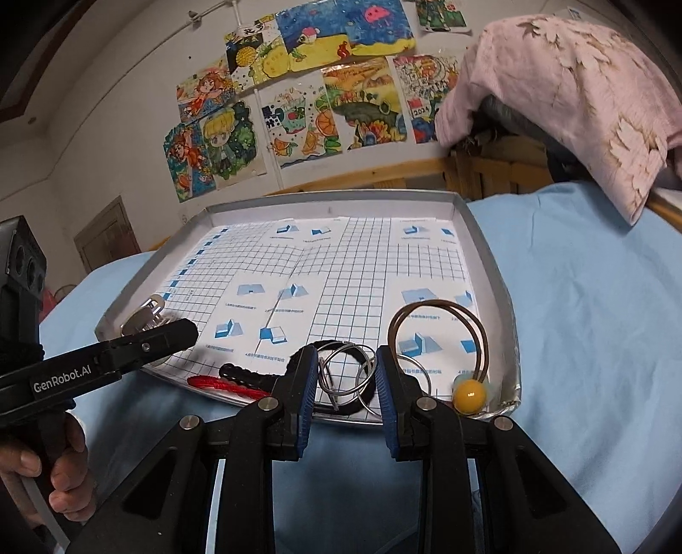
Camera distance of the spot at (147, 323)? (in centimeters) 17.5
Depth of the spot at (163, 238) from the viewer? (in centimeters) 118.1
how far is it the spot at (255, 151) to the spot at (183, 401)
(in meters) 1.042
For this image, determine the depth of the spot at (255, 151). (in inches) 36.9
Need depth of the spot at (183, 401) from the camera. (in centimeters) 15.5
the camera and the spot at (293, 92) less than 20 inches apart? nope
